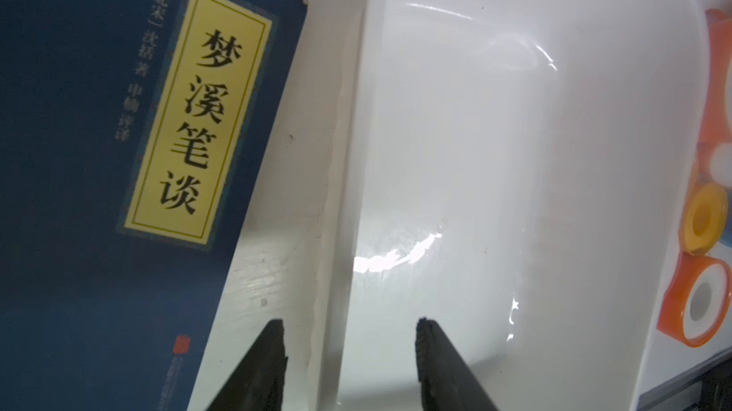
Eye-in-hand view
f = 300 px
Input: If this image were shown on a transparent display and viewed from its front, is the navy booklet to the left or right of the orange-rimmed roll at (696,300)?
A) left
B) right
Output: A
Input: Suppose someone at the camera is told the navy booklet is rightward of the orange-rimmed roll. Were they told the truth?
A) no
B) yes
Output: A
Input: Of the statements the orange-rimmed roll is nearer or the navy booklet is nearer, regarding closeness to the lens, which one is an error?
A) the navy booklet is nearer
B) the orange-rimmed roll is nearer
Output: B
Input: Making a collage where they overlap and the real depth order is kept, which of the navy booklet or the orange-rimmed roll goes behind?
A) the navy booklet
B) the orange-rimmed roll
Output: B
